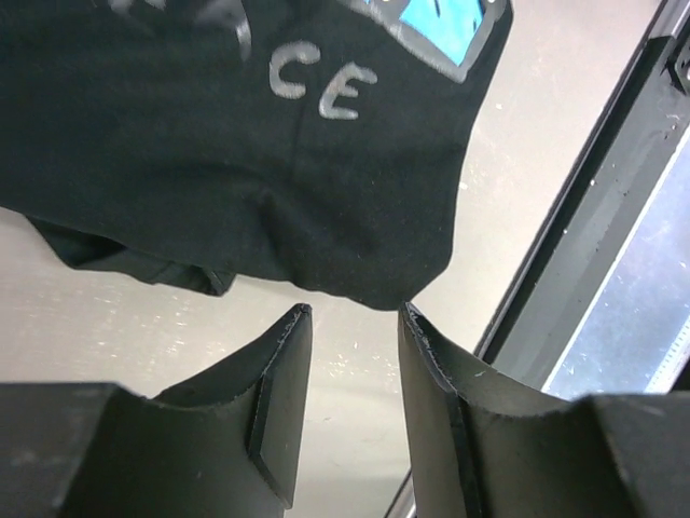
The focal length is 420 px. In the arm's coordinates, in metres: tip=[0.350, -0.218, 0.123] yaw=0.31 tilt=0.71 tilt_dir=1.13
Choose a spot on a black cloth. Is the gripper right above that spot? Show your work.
Black cloth: pixel (156, 161)
Going straight down, the gripper lands at: (288, 260)
Error right in the picture ≈ -0.049 m
Error up in the picture ≈ 0.049 m
Picture right, in the arm's axes = (cos(yaw), sin(yaw)) = (cos(0.31), sin(0.31)) = (0.952, 0.305)
Picture up, in the arm's axes = (-sin(yaw), cos(yaw)) = (-0.305, 0.952)
Move = error right × picture right + error up × picture up = -0.049 × (0.952, 0.305) + 0.049 × (-0.305, 0.952) = (-0.062, 0.032) m
Goal = tip + move = (0.350, -0.218) + (-0.062, 0.032) = (0.288, -0.186) m
Distance to move = √((-0.062)² + 0.032²) = 0.070 m
Lined up (within 0.02 m)? 0.070 ≥ 0.02, so no
